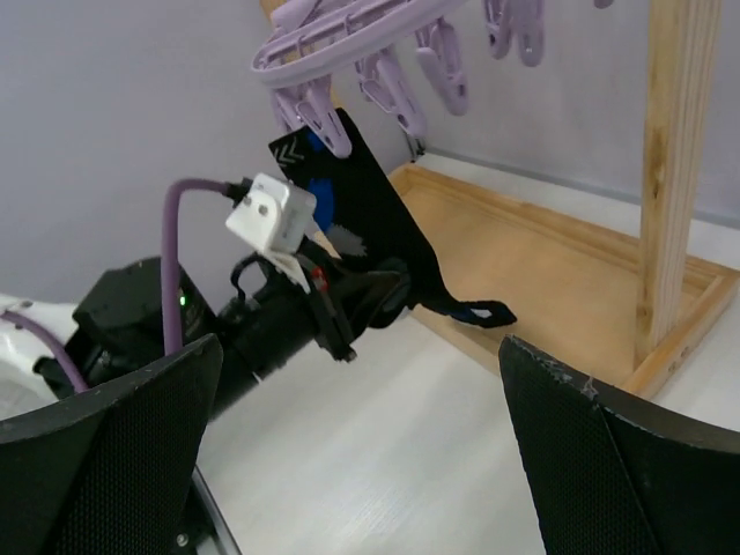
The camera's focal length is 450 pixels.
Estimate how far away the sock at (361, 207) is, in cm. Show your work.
Real span ~ 22.2 cm
Edges: (297, 131), (453, 318)
Apparent span = sqrt((453 - 297)**2 + (318 - 131)**2) = 244 px
Depth = focal length * real span / apparent span = 450 * 22.2 / 244 = 40.9 cm
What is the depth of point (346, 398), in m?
0.61
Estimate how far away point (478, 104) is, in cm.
80.9
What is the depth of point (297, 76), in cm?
33.8
